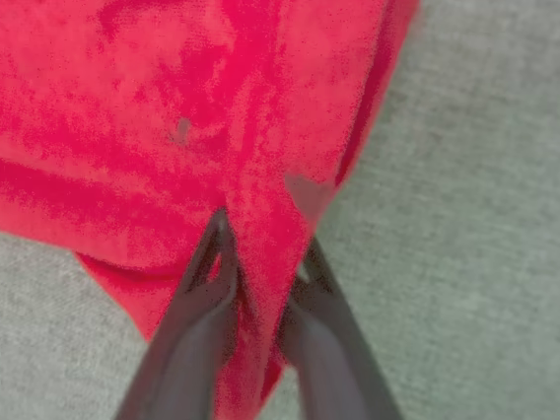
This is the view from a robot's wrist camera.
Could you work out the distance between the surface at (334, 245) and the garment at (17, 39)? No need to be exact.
About 0.08 metres.
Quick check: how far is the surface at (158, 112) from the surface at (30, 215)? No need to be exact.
Straight line: 0.04 metres.
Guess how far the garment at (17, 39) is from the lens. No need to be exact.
Approximately 0.10 metres.
